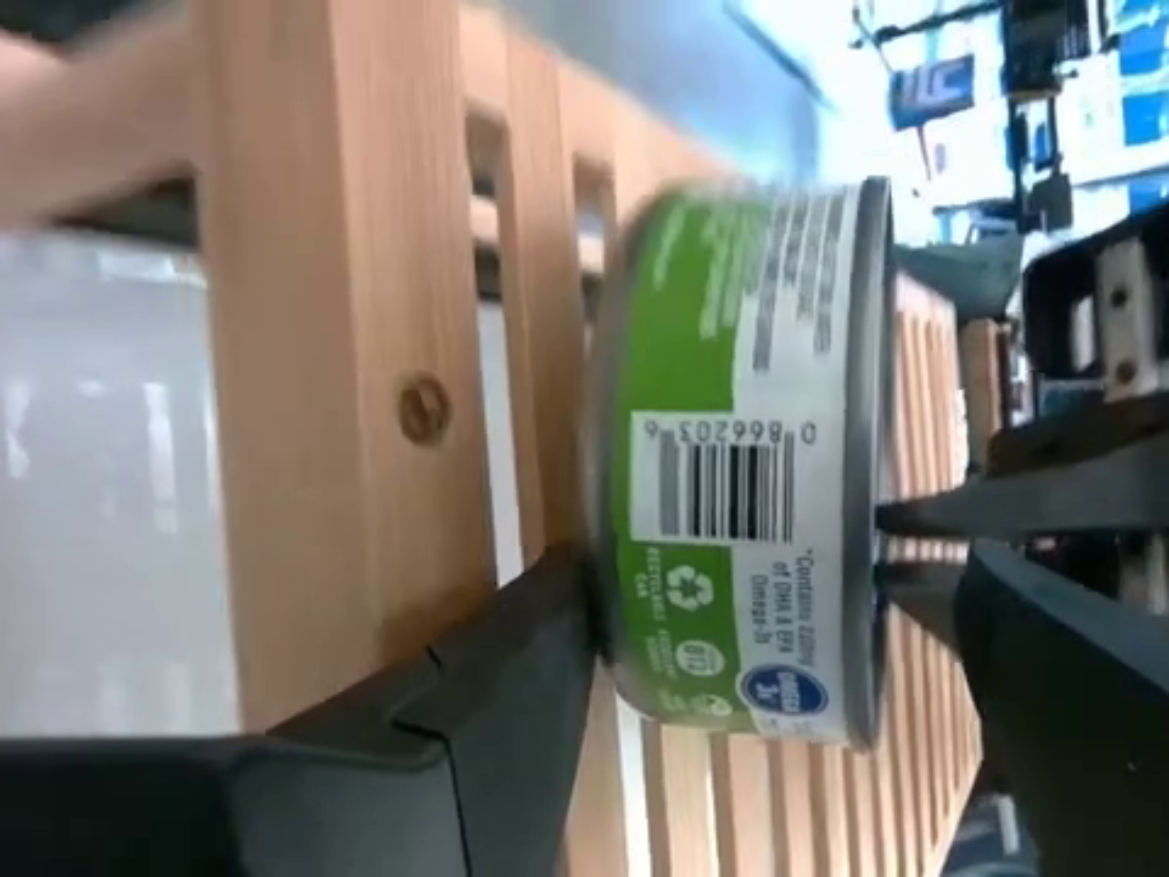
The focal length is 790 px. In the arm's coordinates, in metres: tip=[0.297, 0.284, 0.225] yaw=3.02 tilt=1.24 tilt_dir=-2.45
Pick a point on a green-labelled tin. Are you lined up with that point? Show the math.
Green-labelled tin: pixel (744, 464)
Spot straight below the gripper: (35, 667)
Offset right in the picture ≈ -0.020 m (measured in the arm's xy plane; from this camera angle, the point appears right of the landing spot)
Offset up in the picture ≈ 0.010 m
Picture right, in the arm's axes = (cos(yaw), sin(yaw)) = (cos(3.02), sin(3.02)) = (-0.993, 0.121)
Picture up, in the arm's axes = (-sin(yaw), cos(yaw)) = (-0.121, -0.993)
Move = offset right × picture right + offset up × picture up = -0.020 × (-0.993, 0.121) + 0.010 × (-0.121, -0.993) = (0.019, -0.012) m
Target = tip + move = (0.297, 0.284) + (0.019, -0.012) = (0.316, 0.272) m
Length of the move = √(0.019² + (-0.012)²) = 0.022 m
Lined up (within 0.02 m)? 0.022 ≥ 0.02, so no
